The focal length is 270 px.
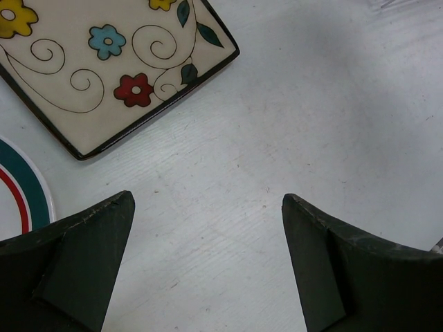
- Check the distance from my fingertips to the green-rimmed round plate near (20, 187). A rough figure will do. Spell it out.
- eighteen centimetres
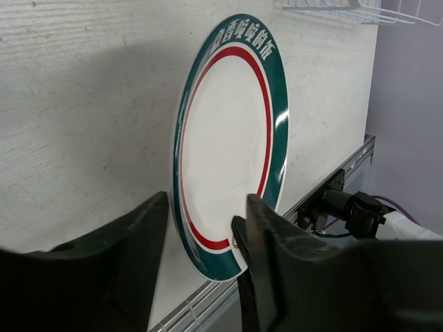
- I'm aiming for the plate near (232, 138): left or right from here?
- right
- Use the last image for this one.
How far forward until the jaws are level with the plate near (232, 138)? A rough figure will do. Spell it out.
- nine centimetres
